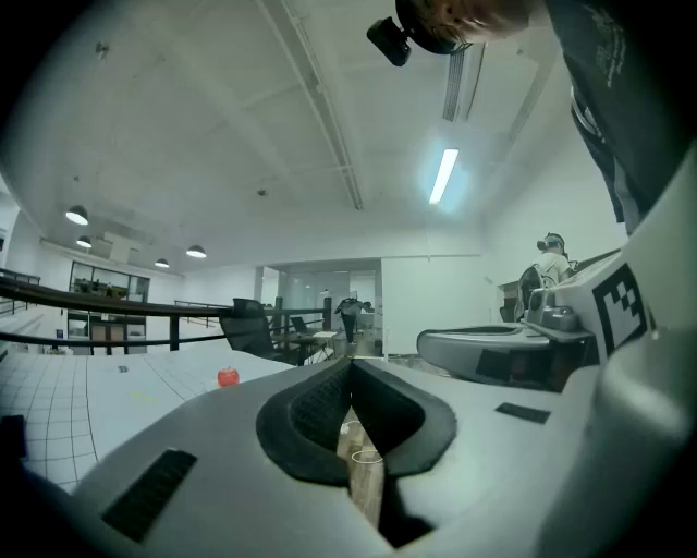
What's the distance to the point at (379,208) from the camera position? A rough figure will do.
Answer:
about 3.6 m
What's the distance to the point at (463,156) from the camera position? A rough figure will do.
Answer:
about 2.0 m
What's the distance to the point at (276,136) from the camera position? A rough figure will do.
Answer:
about 1.9 m
What's the distance to the point at (468,291) from the camera position? A rough figure will do.
Answer:
about 3.0 m
What's the distance to the point at (240,181) from the camera position? A rough figure will do.
Answer:
about 2.7 m
What's the distance to the point at (216,165) from the camera position? A rough figure will do.
Answer:
about 2.2 m
camera to the point at (266,289) distance pls
A rough figure will do.
Answer:
about 4.9 m
